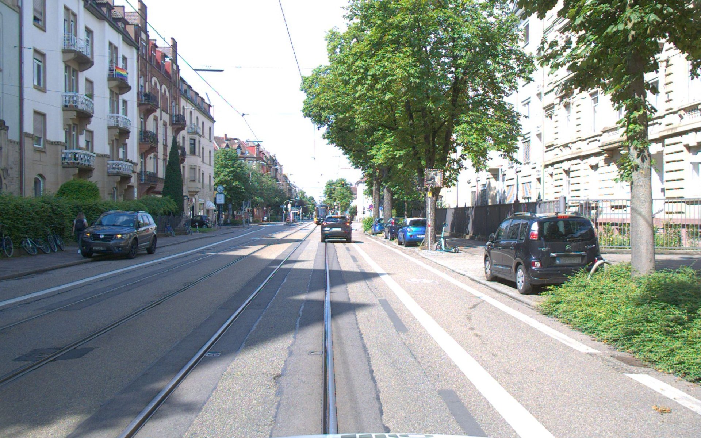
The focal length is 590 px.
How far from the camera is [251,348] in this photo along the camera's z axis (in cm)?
691

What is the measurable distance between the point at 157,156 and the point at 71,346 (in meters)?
56.0

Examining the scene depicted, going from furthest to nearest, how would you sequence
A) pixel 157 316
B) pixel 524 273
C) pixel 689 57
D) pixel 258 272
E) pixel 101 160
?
pixel 101 160, pixel 258 272, pixel 524 273, pixel 689 57, pixel 157 316

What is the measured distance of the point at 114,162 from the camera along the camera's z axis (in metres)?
45.4

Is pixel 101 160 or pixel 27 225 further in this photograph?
pixel 101 160

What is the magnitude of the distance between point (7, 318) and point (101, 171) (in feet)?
126

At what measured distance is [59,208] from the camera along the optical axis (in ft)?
79.6

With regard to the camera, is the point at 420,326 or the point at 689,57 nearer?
the point at 420,326

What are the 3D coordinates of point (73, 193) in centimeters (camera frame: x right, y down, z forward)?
(-1448, -105, 3024)

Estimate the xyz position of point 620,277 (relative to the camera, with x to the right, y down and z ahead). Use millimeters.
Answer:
(4353, 981, 9702)

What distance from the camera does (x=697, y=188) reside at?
24.4 metres

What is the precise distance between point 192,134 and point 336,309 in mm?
67175

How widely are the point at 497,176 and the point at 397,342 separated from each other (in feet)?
157

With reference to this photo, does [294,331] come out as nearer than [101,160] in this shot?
Yes

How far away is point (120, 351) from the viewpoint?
6.78 m

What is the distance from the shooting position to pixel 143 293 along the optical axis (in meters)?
11.9

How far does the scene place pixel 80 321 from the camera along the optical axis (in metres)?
8.76

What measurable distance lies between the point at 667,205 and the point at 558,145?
1254cm

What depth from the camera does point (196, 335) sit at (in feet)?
25.1

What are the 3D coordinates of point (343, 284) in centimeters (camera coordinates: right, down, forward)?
(-28, 149, 1326)

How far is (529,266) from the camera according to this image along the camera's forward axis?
40.2ft

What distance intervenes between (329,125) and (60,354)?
39.6 metres

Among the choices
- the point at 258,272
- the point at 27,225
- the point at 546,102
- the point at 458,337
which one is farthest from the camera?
the point at 546,102
